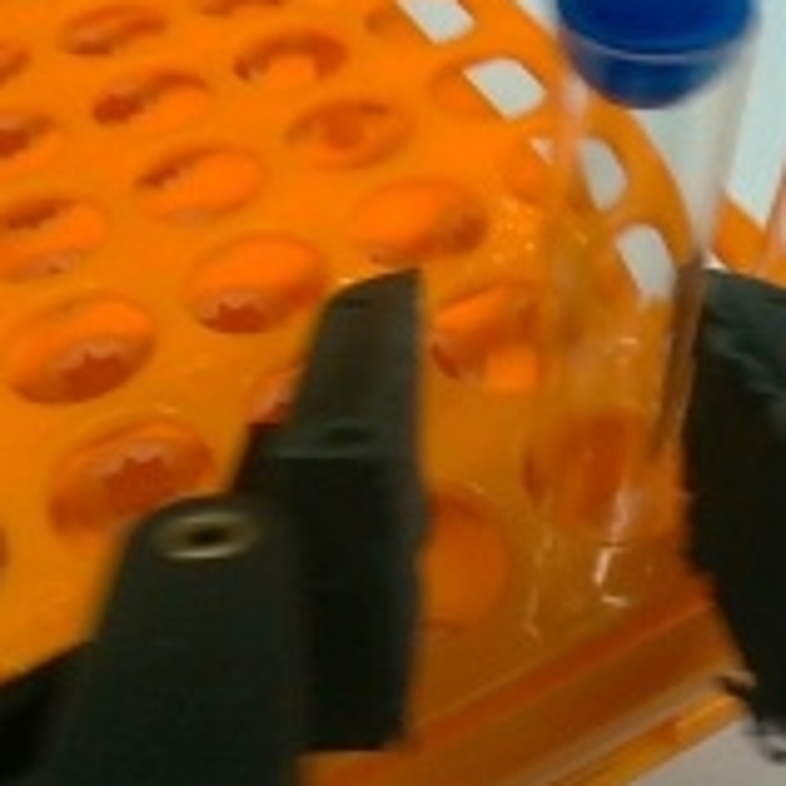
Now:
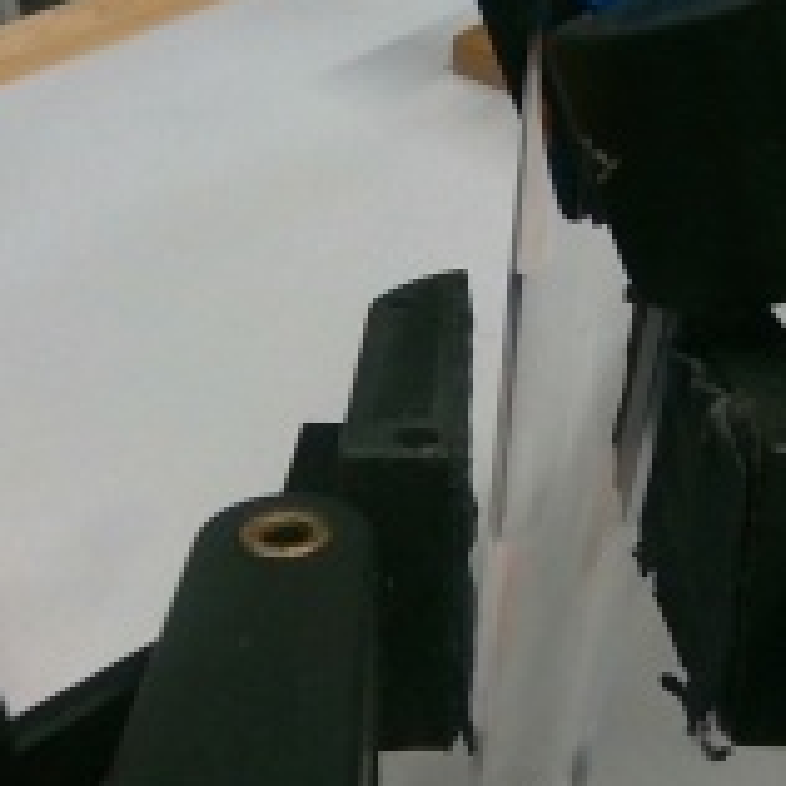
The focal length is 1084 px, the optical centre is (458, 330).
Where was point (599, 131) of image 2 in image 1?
moved
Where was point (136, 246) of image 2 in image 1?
out of view
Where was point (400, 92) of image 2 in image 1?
out of view
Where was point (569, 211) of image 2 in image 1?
moved
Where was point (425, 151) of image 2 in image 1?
out of view
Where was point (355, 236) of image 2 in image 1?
out of view
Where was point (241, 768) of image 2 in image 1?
on the gripper
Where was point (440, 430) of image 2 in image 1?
on the gripper
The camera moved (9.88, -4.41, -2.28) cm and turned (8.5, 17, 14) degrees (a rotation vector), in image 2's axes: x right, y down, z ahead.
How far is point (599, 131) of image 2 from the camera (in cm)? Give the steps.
Match in image 1: it moved, so can't triangulate
Estimated depth ~ 7.4 cm
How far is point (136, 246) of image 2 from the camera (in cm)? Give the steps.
Match in image 1: out of view, so can't triangulate
Estimated depth ~ 33.9 cm
